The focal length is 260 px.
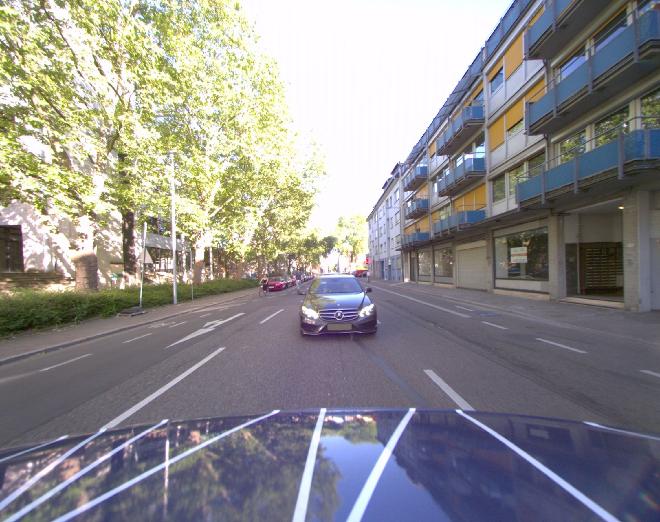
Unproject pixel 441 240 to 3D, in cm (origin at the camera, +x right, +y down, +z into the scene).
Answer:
(831, -146, 1996)

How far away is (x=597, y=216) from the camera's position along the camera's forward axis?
10344 mm

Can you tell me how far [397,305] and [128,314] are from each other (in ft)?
38.7

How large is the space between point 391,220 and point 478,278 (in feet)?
72.8

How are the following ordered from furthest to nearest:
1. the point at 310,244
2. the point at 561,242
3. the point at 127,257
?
the point at 310,244 > the point at 127,257 > the point at 561,242

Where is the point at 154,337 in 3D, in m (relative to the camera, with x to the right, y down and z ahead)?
(-5.26, 2.30, 7.64)

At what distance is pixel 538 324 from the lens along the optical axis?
7.88 meters

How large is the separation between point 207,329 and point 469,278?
15.0 metres

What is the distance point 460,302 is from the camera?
1262 centimetres

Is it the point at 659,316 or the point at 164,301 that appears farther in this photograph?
the point at 164,301

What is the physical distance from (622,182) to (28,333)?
54.4ft

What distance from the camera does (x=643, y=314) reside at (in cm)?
740

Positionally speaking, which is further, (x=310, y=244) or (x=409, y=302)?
(x=310, y=244)

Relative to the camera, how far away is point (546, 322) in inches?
309

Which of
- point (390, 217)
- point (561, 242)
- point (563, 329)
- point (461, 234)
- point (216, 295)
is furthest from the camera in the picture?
point (390, 217)

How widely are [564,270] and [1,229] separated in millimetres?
36703

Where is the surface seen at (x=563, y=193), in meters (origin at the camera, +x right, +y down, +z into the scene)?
(7.10, -2.01, 8.32)

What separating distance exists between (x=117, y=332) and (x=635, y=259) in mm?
15669

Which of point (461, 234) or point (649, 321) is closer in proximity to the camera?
point (649, 321)

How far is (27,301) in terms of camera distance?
754 cm

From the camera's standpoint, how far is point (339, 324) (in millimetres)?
5604

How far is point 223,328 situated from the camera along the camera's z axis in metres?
8.59

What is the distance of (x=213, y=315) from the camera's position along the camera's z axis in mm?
11761
